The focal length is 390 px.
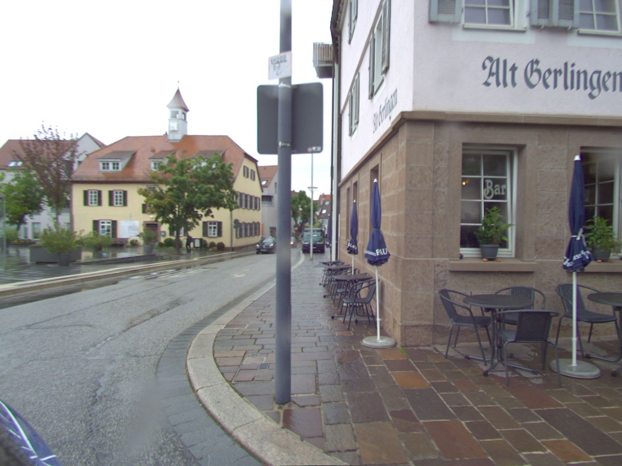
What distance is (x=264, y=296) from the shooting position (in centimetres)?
1024

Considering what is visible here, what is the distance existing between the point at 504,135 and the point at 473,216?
1081 millimetres

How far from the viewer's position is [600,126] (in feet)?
15.7

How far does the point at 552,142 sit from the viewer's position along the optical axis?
4837 mm

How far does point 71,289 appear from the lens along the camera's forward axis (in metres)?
13.4

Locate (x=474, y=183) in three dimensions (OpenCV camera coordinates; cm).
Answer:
(212, -63, 496)

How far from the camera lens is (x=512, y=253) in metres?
5.05

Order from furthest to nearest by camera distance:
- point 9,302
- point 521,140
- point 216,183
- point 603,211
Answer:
point 216,183 → point 9,302 → point 603,211 → point 521,140

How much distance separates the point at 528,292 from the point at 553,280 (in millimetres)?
448

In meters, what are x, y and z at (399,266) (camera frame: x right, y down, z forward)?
(1.14, 0.42, 4.96)

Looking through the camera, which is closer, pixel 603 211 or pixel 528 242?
pixel 528 242

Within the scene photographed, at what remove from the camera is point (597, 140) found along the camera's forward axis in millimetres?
4848

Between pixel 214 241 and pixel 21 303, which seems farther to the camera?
pixel 214 241

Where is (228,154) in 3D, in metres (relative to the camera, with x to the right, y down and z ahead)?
(-8.91, -8.32, 42.54)

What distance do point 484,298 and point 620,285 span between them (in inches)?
71.3

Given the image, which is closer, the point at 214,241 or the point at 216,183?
the point at 216,183

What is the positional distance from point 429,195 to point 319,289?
759 cm

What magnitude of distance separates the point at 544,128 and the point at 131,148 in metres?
46.9

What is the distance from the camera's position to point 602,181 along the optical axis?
555 cm

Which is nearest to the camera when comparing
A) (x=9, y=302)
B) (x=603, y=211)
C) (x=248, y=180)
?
(x=603, y=211)

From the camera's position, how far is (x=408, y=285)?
4.74 m

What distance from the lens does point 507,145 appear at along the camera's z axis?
4.78 meters

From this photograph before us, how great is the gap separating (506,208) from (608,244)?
1299 mm
